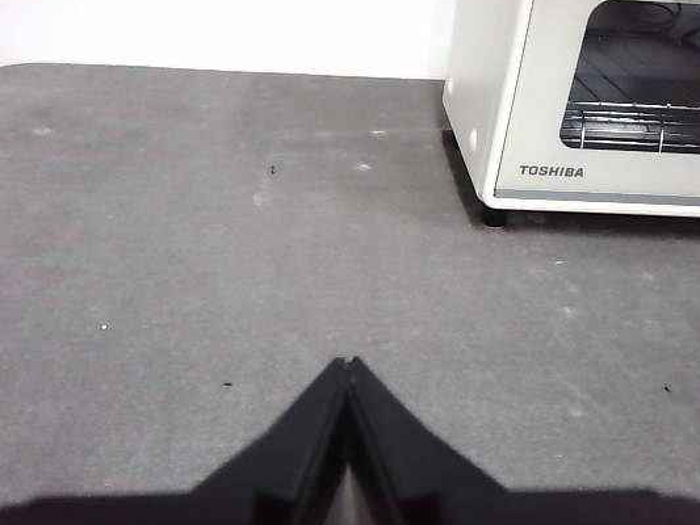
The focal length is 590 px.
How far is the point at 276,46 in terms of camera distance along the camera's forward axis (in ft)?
2.242

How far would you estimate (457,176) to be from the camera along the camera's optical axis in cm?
49.1

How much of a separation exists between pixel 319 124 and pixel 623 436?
402 millimetres

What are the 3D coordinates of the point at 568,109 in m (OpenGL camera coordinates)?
(0.130, 0.092, -0.358)

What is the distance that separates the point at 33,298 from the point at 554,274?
0.308 metres

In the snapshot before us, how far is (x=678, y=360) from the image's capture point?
0.316m

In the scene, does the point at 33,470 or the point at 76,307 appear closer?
the point at 33,470

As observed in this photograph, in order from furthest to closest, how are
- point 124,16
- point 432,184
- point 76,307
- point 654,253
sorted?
point 124,16 → point 432,184 → point 654,253 → point 76,307

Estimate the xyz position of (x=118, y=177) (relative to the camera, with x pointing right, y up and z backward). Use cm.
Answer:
(-17.7, 6.5, -45.8)

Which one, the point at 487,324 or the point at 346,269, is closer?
the point at 487,324

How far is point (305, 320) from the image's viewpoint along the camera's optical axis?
1.073 feet

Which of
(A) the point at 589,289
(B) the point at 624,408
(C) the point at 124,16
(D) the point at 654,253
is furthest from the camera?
(C) the point at 124,16

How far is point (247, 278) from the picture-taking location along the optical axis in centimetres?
35.7

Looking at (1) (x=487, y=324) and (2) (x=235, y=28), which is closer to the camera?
(1) (x=487, y=324)

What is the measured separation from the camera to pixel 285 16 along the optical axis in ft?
2.178

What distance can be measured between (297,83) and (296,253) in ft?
1.168

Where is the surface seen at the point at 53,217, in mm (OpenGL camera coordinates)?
(-200, 31, -403)

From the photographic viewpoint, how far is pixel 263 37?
2.221 ft

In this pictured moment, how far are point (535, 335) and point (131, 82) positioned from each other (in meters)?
0.529

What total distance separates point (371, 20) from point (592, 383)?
1.660ft

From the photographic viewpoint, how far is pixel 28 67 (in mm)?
679

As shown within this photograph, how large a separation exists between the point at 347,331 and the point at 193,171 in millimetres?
226

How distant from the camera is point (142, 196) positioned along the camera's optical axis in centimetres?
43.5
